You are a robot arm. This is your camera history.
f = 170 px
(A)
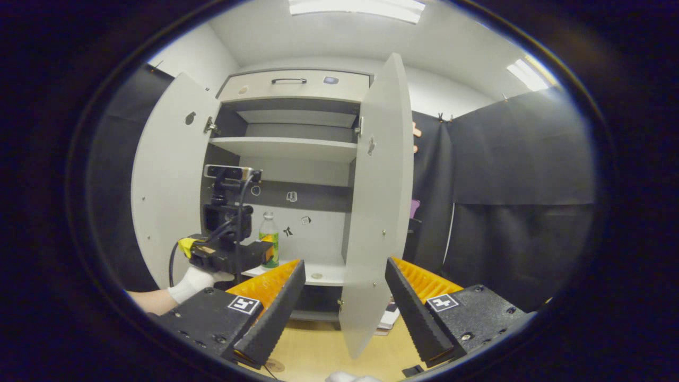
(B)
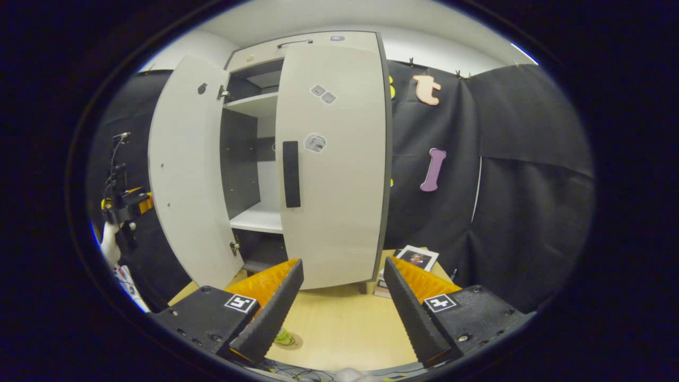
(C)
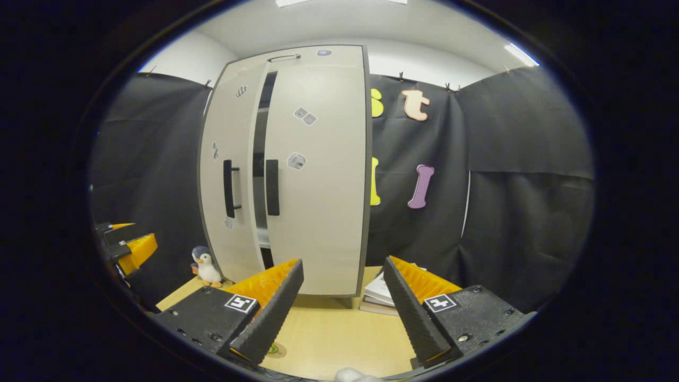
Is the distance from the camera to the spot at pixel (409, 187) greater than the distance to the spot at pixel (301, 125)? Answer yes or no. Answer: yes
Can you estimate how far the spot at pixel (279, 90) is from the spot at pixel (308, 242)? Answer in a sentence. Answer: The distance is about 17.9 inches.
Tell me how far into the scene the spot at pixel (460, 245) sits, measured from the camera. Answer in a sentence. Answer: The depth is 35.6 inches.
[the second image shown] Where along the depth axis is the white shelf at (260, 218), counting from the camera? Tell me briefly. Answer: 20.8 inches or so.
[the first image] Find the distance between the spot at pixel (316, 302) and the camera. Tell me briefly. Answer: 22.6 inches or so.
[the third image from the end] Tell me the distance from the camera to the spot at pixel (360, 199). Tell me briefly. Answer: 14.3 inches from the camera.
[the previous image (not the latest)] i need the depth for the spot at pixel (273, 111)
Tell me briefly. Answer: Close to 20.8 inches.
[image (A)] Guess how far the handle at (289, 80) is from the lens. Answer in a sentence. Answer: It's about 16.7 inches away.
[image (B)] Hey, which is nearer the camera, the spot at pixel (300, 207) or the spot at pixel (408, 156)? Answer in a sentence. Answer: The spot at pixel (300, 207) is nearer.
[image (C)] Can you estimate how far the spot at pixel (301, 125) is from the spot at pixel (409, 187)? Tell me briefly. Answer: Around 29.2 inches.
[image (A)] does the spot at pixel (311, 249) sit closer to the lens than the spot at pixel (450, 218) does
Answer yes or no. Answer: yes
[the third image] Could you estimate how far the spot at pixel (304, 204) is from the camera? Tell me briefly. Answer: 15.4 inches.
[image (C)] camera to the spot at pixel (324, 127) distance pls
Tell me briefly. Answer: 14.4 inches, roughly.
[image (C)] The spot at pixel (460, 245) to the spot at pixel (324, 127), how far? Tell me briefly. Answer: 46.0 inches
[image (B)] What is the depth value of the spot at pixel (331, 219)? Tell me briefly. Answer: Roughly 16.3 inches.
